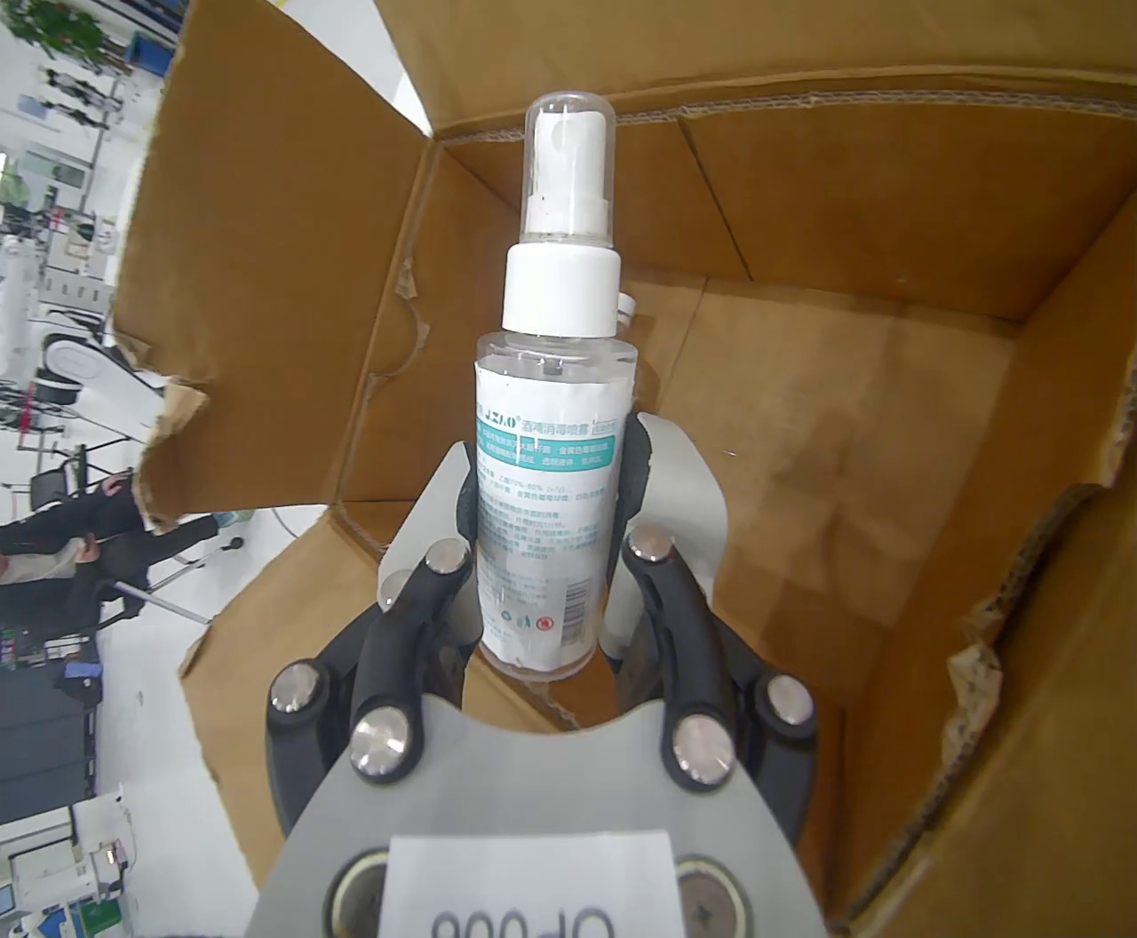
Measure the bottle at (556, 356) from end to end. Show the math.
Actual size: about 13.8 cm
Endpoints: (519, 676), (587, 94)
Size in pixels = sqrt((587 - 519)^2 + (676 - 94)^2) = 586 px
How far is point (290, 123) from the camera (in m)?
0.177
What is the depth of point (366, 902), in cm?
4.5
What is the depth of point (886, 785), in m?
0.127
